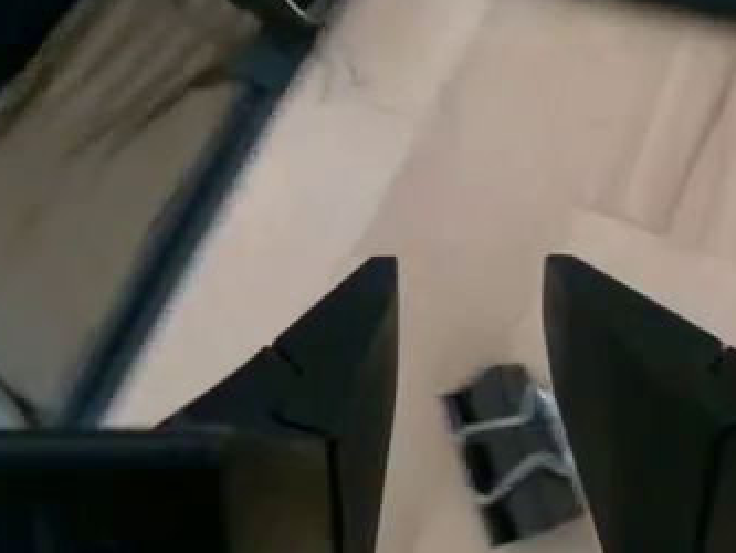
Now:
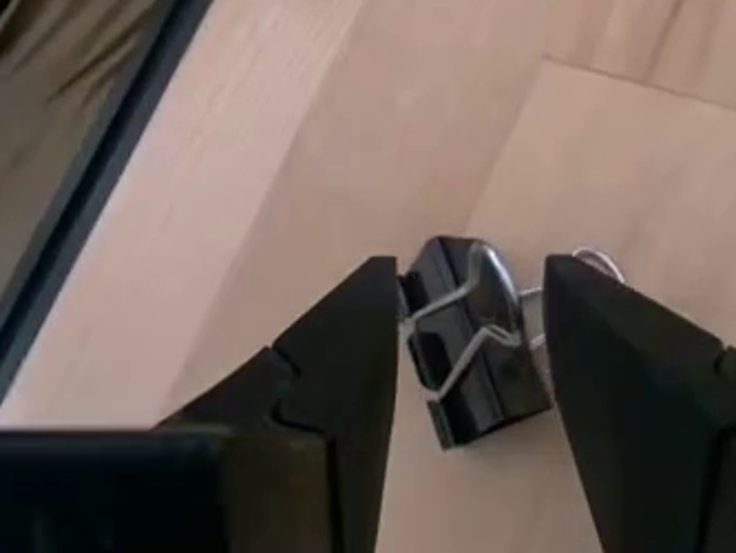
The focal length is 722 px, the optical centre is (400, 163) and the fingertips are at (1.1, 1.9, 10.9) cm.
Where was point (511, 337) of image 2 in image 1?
[559, 463]
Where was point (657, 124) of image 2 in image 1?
[674, 272]
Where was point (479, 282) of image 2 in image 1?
[532, 418]
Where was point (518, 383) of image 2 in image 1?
[559, 496]
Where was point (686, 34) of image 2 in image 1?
[698, 193]
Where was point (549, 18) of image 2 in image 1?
[579, 167]
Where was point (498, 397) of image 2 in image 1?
[542, 508]
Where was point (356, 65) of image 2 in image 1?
[409, 193]
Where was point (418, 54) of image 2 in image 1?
[465, 188]
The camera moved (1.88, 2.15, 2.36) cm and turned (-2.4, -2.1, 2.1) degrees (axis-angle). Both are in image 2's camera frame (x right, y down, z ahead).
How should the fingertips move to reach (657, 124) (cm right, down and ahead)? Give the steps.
In image 1: (674, 272)
Lens distortion: small
Without the rotation = (674, 272) rotated by (2.4, 2.1, -2.1) degrees = (707, 232)
Parallax in y = 232 - 124 = 108 px
Pixels from centre = 232 - 163 = 69 px
Depth = (focal length * move down - pixels from centre * move ahead) / parallax = (722 * 2.15 - 69 * 2.36) / 108 = (1552.3 - 162.84) / 108 = 1389.46 / 108 = 12.9 cm
Right of the camera = (x - centre x) * depth / focal length = (657 - 400) * 12.9 / 722 = 4.6 cm
Down from the camera = (y - centre y) * depth / focal length = (124 - 163) * 12.9 / 722 = -0.7 cm
Offset = (right, down, depth) - fingertips = (4.6, -0.7, 12.9) - (1.1, 1.9, 10.9) = (3.5, -2.6, 2.0) cm
Would the fingertips close on that exact spot? no
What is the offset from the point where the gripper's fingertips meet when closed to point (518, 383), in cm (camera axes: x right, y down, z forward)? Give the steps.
In image 1: (559, 496)
Lens distortion: small
Without the rotation = (559, 496) rotated by (2.4, 2.1, -2.1) degrees = (595, 456)
Parallax in x = 595 - 518 = 77 px
Pixels from centre = 595 - 400 = 195 px
Depth = (focal length * move right - pixels from centre * move ahead) / parallax = (722 * 1.88 - 195 * 2.36) / 77 = (1357.36 - 460.2) / 77 = 897.16 / 77 = 11.7 cm
Right of the camera = (x - centre x) * depth / focal length = (518 - 400) * 11.7 / 722 = 1.9 cm
Down from the camera = (y - centre y) * depth / focal length = (383 - 163) * 11.7 / 722 = 3.6 cm
Offset = (right, down, depth) - fingertips = (1.9, 3.6, 11.7) - (1.1, 1.9, 10.9) = (0.8, 1.7, 0.8) cm
Would the fingertips close on that exact spot? no
